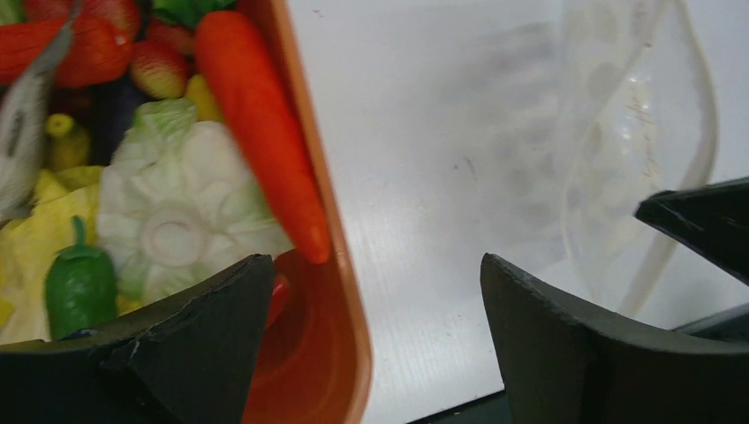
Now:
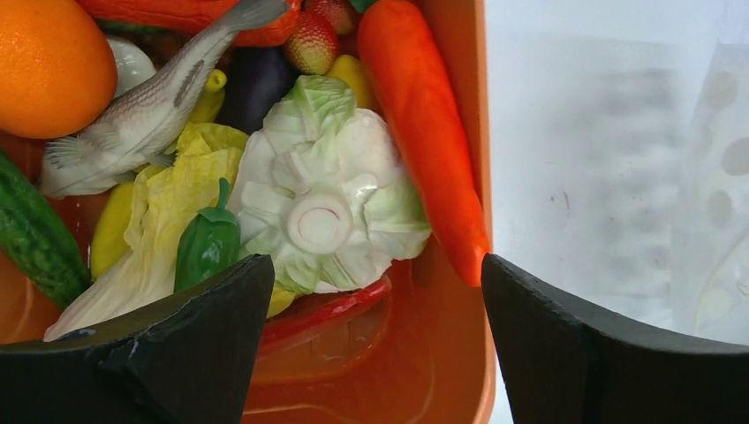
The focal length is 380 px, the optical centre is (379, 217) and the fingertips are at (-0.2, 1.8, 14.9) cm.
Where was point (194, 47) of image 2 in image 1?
[10, 97]
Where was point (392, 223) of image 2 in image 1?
[251, 222]
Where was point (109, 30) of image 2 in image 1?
out of view
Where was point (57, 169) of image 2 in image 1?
out of view
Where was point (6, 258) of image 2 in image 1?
out of view
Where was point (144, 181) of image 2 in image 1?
[7, 237]
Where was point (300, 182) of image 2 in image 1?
[149, 203]
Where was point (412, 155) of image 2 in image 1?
[249, 155]
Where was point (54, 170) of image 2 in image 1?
out of view
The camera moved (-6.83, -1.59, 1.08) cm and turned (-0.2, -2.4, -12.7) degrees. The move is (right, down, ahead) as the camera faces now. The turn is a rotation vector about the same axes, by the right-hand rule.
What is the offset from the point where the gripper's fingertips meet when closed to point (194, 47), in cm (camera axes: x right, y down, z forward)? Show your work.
Same point in image 1: (10, 97)
Lens distortion: small
Corrected for the turn = (10, 97) rotated by (0.2, 2.4, 12.7) degrees = (73, 26)
Shift in x = 73 − 194 = -121 px
Pixels from centre = 73 − 379 = -306 px
Depth = (focal length × move right − pixels from centre × move ahead) ÷ shift = (380 × (-6.83) − (-306) × 1.08) ÷ (-121) = (-2595.4 − (-330.48)) ÷ (-121) = -2264.92 ÷ (-121) = 18.7 cm
Right of the camera ≈ -9.3 cm
Down from the camera ≈ -8.6 cm
Offset = (right, down, depth) − fingertips = (-9.3, -8.6, 18.7) − (-0.2, 1.8, 14.9) = (-9.1, -10.4, 3.8) cm
Between the fingers? no
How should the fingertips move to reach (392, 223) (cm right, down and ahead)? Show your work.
Same point in image 1: (251, 222)
Lens distortion: small
Corrected for the turn = (251, 222) rotated by (0.2, 2.4, 12.7) degrees = (270, 194)
Shift in x = 270 − 392 = -122 px
Pixels from centre = 270 − 379 = -109 px
Depth = (focal length × move right − pixels from centre × move ahead) ÷ shift = (380 × (-6.83) − (-109) × 1.08) ÷ (-122) = (-2595.4 − (-117.72)) ÷ (-122) = -2477.68 ÷ (-122) = 20.3 cm
Right of the camera = (x − centre x) × depth ÷ focal length = (392 − 379) × 20.3 ÷ 380 = 0.7 cm
Down from the camera = (y − centre y) × depth ÷ focal length = (223 − 217) × 20.3 ÷ 380 = 0.3 cm
Offset = (right, down, depth) − fingertips = (0.7, 0.3, 20.3) − (-0.2, 1.8, 14.9) = (0.9, -1.5, 5.4) cm
Between the fingers? no
